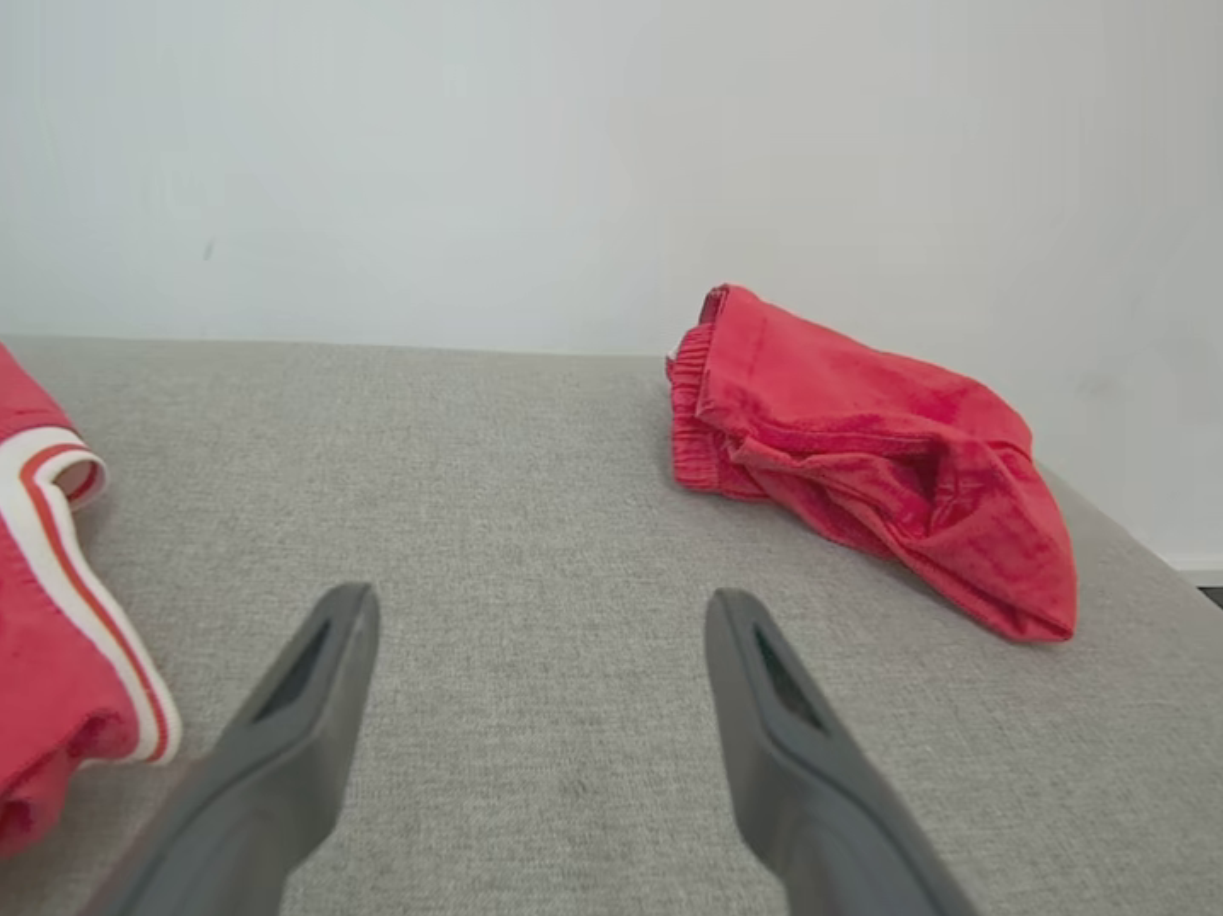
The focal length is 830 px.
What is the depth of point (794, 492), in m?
0.298
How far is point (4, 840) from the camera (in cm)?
15.0
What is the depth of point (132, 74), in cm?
50.8
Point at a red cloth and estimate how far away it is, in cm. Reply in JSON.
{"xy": [828, 426], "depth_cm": 28.0}
